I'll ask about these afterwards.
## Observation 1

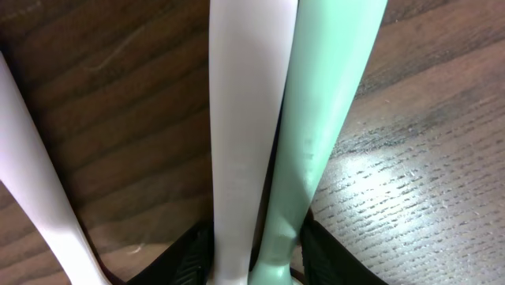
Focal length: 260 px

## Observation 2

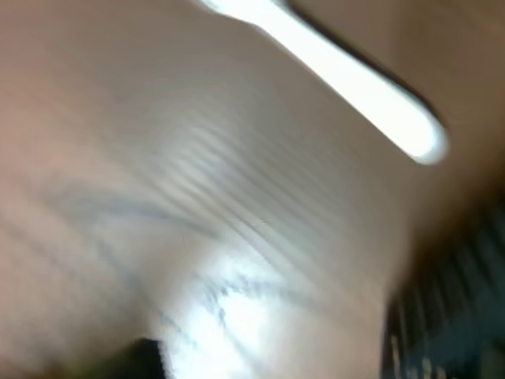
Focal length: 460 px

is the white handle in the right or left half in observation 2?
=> Right.
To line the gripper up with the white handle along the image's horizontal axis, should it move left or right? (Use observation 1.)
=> Left.
